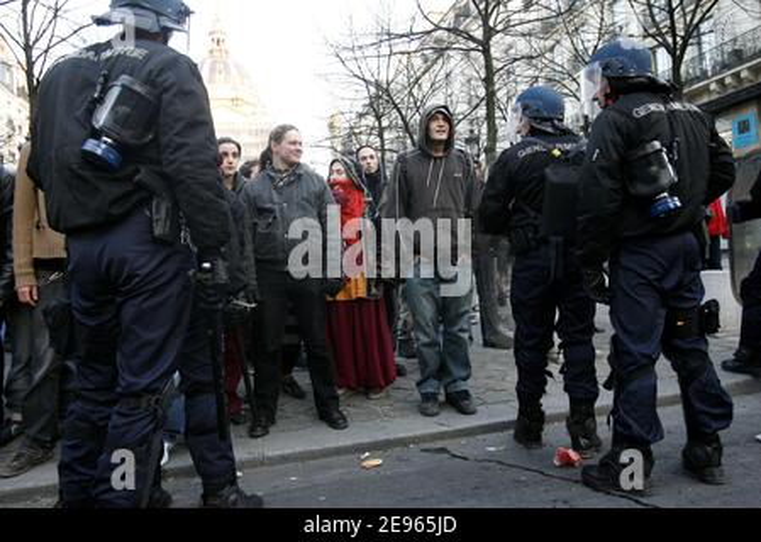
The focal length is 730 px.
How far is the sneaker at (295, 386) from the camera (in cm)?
613.7
